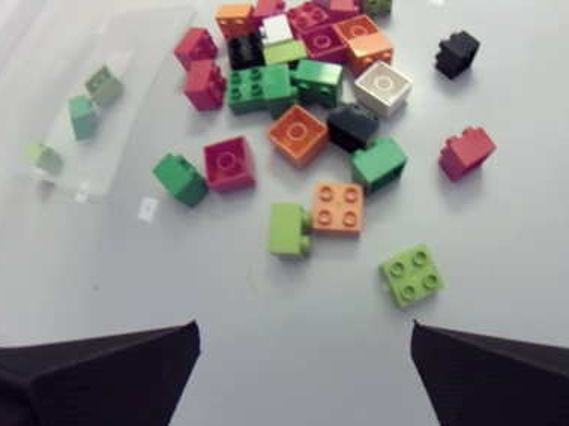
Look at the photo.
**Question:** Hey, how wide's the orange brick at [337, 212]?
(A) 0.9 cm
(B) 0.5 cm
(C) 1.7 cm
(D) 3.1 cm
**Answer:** (D)

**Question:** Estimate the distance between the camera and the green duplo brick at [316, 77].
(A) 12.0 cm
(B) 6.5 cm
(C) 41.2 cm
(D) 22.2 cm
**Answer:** (D)

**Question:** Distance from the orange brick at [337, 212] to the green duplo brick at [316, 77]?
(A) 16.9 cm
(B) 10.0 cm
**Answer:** (B)

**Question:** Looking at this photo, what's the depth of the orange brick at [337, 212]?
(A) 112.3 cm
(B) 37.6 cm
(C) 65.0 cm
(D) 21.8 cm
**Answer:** (D)

